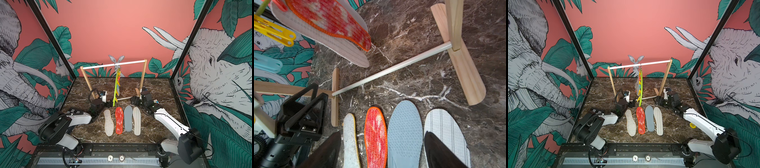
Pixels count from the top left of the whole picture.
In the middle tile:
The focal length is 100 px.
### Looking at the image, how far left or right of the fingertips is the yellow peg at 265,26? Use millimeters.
Left 152 millimeters

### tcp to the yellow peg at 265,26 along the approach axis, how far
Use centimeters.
Around 8.6 centimeters

